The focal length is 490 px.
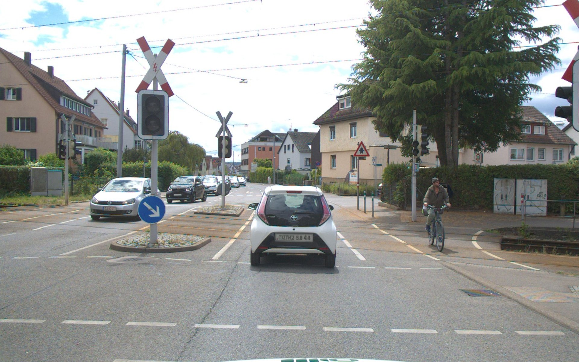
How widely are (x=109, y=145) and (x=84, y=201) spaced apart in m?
34.5

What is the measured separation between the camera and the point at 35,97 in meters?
46.6

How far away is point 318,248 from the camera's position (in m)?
8.44

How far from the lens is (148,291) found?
21.8 ft

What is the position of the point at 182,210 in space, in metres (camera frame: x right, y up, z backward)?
(-5.17, -1.43, -22.62)

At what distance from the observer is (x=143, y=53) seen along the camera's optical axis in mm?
10438

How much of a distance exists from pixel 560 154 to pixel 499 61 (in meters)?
42.9

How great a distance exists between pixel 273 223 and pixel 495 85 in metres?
16.6

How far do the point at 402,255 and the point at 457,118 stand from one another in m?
12.3

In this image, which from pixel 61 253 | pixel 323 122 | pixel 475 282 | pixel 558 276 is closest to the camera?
pixel 475 282

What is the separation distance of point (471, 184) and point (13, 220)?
705 inches

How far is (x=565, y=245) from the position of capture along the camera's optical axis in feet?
47.6

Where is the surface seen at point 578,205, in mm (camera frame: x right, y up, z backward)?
(11341, -1042, -19453)

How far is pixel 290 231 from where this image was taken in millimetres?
8419

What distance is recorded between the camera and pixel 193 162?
6817 cm

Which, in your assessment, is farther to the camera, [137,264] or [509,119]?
[509,119]

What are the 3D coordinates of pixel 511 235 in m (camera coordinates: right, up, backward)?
(7.16, -1.80, -16.03)

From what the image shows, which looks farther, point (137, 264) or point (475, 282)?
point (137, 264)

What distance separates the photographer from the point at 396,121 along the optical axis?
22720mm

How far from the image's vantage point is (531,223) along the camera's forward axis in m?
17.1

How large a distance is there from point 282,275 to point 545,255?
692cm

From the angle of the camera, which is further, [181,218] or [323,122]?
[323,122]

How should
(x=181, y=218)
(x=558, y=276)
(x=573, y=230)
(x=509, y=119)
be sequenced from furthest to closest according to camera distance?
(x=509, y=119) → (x=181, y=218) → (x=573, y=230) → (x=558, y=276)
